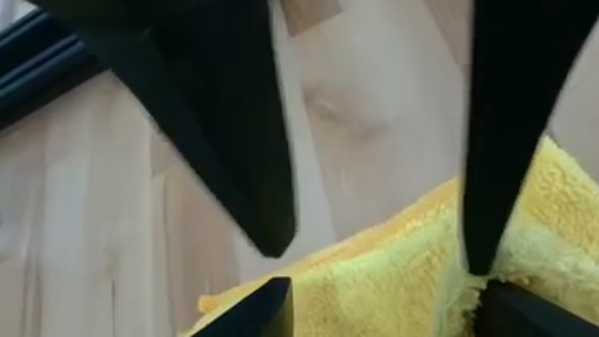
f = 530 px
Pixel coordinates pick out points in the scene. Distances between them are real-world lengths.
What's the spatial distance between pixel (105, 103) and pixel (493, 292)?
Approximately 27.7 centimeters
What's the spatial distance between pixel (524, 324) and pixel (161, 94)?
Approximately 7.0 centimeters
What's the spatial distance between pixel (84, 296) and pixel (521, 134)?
Approximately 22.9 centimeters
